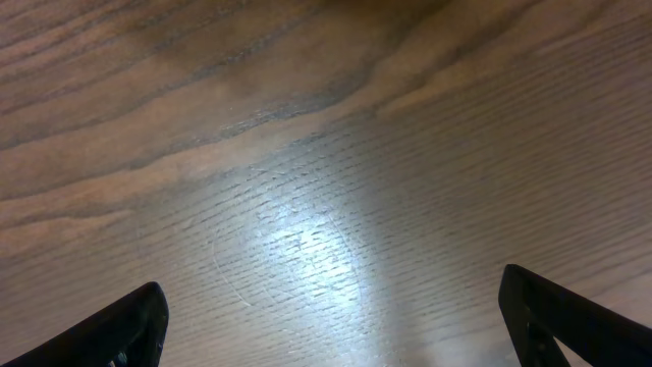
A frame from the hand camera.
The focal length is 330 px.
**Could you figure out which of the spot at <433, 204> and the spot at <77, 335> is farther away? Format: JSON**
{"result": "spot at <433, 204>"}

**Please compute the straight-line distance between the spot at <424, 348> and the spot at <433, 204>. [cm] Format: JSON**
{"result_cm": 11.1}

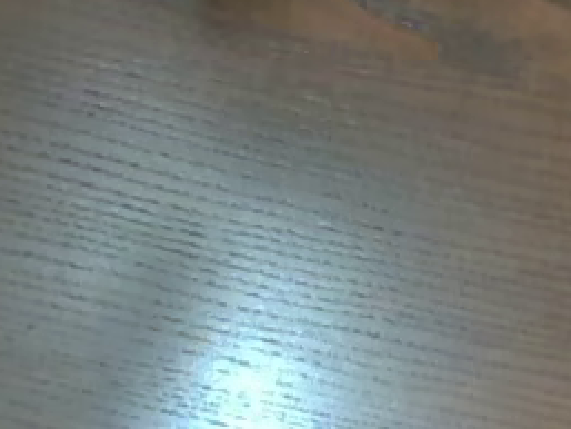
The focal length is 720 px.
**Please compute the straight-line distance between the spot at <347, 110> and the spot at <381, 70>. [cm] Format: JSON**
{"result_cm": 1.3}

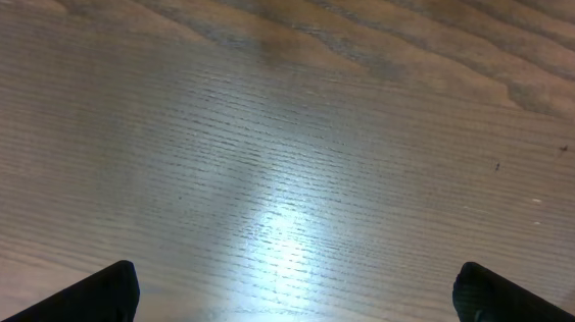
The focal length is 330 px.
**Please compute the straight-line distance between the spot at <414, 20> and the spot at <153, 291>. [cm] Format: JSON**
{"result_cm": 25.3}

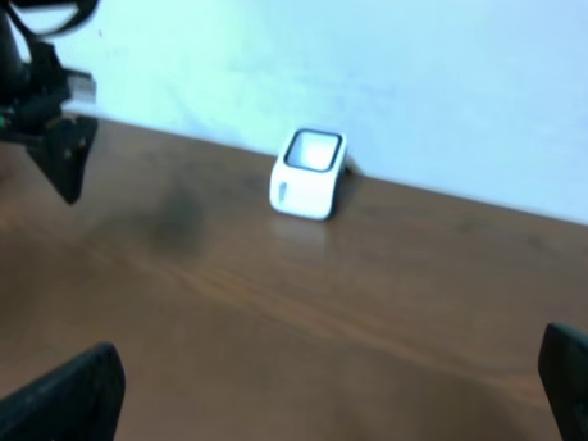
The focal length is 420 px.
**Please compute the straight-line distance between the spot at <242, 44> and the spot at <249, 342>. [cm] Format: JSON**
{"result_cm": 46.7}

